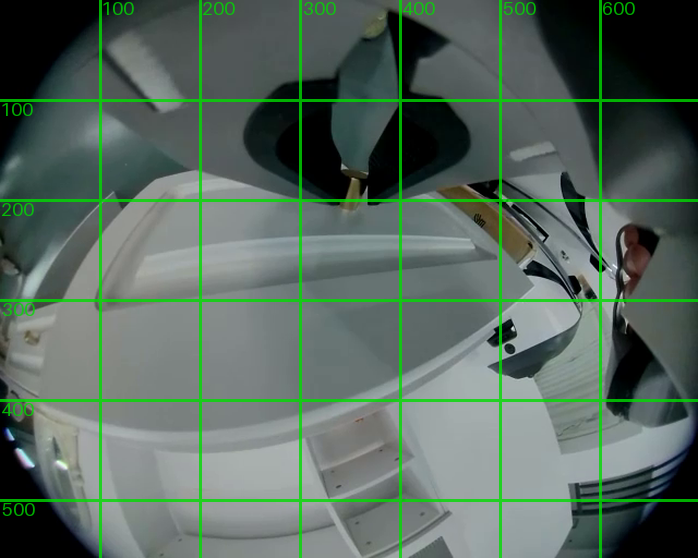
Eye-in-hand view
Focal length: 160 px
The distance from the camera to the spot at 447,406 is 60.3 centimetres.
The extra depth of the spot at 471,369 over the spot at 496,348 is 18.5 centimetres.
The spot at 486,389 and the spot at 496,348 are 36.2 centimetres apart.
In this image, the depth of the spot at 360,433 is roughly 48.7 centimetres.
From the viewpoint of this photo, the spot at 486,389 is 68.7 centimetres away.
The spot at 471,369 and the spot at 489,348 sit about 23.5 centimetres from each other.
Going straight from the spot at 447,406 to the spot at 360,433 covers 43.3 centimetres.
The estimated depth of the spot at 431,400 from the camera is 61.5 centimetres.
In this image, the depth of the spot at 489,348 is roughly 61.9 centimetres.
